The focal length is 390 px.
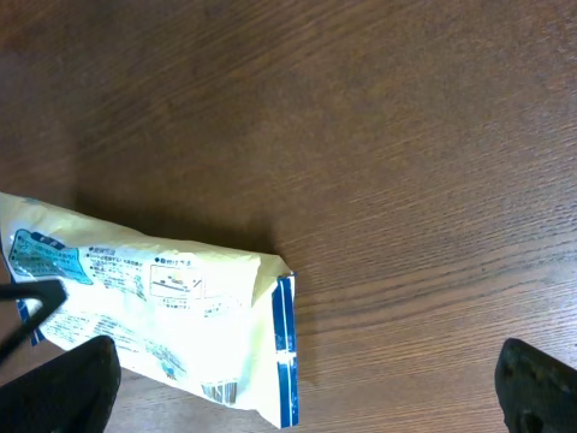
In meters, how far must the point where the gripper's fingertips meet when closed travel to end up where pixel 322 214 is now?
0.155

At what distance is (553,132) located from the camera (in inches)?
7.77

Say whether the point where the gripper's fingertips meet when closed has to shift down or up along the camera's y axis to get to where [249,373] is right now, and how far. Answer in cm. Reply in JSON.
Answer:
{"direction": "down", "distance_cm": 6.4}

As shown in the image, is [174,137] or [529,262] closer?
[529,262]

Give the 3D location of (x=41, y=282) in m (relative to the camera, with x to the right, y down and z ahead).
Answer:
(-0.150, 0.040, 0.242)

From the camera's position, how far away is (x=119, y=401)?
333 mm

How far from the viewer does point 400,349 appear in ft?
0.815

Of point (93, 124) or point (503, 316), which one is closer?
point (503, 316)

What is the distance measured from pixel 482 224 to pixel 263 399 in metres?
0.173

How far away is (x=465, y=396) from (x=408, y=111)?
0.595 feet

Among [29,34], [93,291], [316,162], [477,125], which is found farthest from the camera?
[29,34]

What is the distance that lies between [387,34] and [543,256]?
15.2cm

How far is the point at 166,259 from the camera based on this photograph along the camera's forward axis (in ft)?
0.767

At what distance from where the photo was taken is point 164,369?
26.2cm

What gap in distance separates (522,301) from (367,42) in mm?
173

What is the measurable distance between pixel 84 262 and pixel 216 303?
3.62 inches

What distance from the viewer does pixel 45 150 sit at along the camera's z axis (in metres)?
0.299

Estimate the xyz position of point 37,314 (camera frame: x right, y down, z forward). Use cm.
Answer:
(-14.8, 5.8, 23.5)

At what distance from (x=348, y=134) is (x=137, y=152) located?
0.147 metres

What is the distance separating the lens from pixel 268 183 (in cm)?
25.1

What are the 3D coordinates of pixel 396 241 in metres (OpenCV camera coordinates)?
(0.066, 0.015, 0.234)

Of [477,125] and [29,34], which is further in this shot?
[29,34]

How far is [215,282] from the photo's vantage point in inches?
9.04

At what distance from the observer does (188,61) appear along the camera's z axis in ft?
0.818

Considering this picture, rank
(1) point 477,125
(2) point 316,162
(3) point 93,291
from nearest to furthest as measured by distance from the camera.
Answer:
1. (1) point 477,125
2. (2) point 316,162
3. (3) point 93,291

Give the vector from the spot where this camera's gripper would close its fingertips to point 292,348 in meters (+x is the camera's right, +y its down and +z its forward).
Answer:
(-0.001, 0.049, 0.152)

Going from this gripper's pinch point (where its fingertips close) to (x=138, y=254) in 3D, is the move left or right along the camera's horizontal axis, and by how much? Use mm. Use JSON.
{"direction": "left", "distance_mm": 94}
